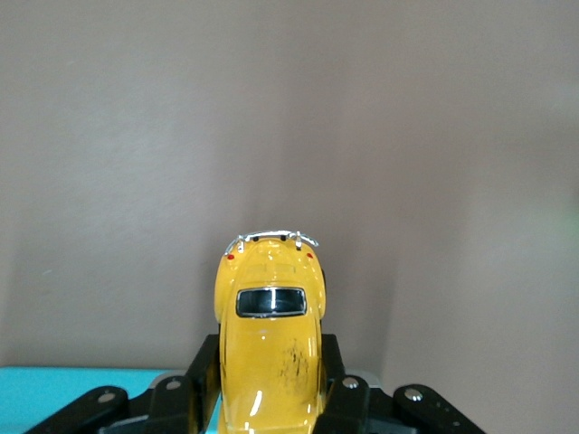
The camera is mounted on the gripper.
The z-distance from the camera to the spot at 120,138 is 288 millimeters.
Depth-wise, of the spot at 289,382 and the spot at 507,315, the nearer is the spot at 289,382.
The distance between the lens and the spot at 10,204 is 271 millimeters.
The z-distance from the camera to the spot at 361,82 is 335 millimeters.
